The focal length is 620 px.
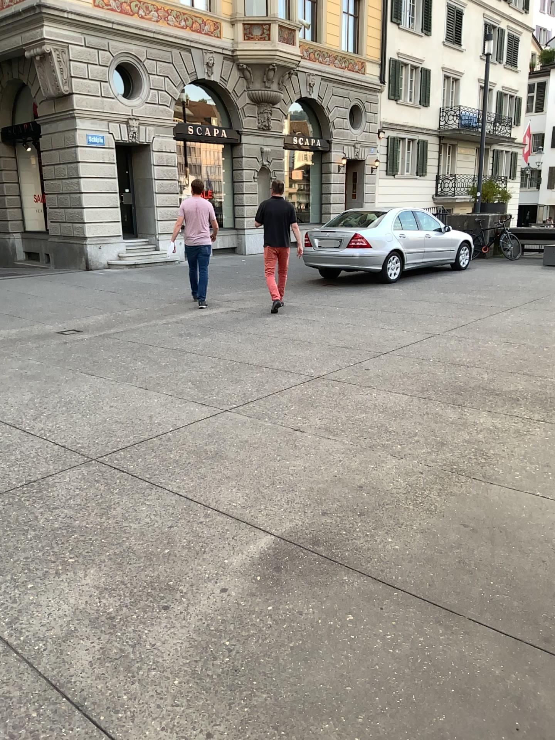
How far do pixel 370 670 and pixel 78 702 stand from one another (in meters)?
0.91

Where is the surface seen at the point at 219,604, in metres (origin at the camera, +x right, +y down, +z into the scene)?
(-0.22, 0.89, 2.32)

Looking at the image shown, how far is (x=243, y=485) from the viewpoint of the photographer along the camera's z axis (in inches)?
130

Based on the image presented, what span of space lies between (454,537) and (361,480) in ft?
2.32

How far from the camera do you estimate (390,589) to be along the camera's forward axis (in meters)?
2.38

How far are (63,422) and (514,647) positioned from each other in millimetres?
3287

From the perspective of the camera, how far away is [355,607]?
228 cm

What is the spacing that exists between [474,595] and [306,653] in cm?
70

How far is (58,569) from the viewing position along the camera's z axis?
8.40ft

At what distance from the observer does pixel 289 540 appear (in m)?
2.75

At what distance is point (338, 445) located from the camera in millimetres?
3832

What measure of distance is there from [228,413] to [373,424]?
3.43 ft

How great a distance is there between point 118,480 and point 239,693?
1.73 m

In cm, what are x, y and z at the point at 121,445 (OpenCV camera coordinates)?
(-100, 49, 390)

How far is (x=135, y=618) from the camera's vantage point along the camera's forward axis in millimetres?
2246

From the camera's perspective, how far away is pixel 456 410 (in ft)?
14.4

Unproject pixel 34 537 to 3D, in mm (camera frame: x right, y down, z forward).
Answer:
(-1111, 773, 2805)

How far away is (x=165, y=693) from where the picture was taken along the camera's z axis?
1896 millimetres
